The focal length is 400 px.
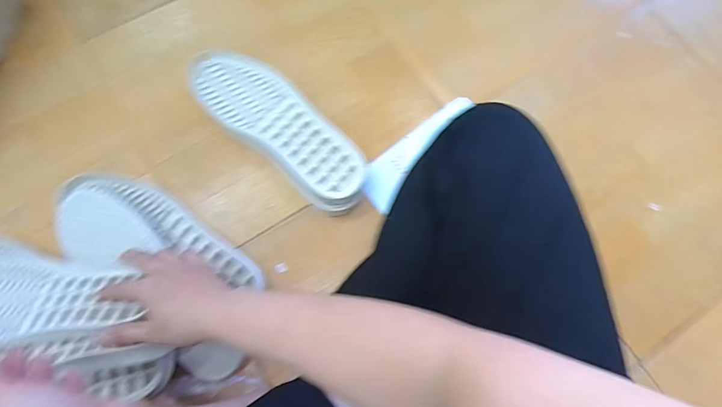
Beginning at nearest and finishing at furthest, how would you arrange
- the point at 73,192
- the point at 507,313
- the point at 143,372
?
the point at 507,313 → the point at 143,372 → the point at 73,192

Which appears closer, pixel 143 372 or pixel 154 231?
pixel 143 372

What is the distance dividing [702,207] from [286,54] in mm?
631

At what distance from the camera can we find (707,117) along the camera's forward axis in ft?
1.946

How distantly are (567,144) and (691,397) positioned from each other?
0.354m

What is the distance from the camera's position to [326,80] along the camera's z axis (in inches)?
23.05

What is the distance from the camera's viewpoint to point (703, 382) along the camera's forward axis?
1.633ft

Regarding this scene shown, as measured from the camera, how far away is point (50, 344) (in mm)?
426

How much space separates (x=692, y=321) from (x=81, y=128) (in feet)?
2.803

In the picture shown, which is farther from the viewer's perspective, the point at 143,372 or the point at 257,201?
the point at 257,201

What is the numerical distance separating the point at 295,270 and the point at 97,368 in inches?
9.33

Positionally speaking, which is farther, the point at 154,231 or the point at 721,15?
the point at 721,15

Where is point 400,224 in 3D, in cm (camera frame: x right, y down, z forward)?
(4.2, 2.3, 42.7)

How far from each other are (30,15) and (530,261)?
0.717m

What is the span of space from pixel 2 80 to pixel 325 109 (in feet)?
1.403

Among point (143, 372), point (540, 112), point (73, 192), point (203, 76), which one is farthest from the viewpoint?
point (540, 112)

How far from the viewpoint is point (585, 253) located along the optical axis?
1.280ft

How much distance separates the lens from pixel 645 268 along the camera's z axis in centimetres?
54.5

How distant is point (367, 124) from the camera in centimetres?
58.0

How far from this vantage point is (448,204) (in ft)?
1.263

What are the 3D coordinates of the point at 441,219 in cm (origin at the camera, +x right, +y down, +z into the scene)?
(7.8, 1.5, 38.8)

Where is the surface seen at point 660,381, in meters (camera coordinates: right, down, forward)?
(0.370, 0.220, 0.498)

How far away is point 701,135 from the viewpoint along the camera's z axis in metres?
0.588
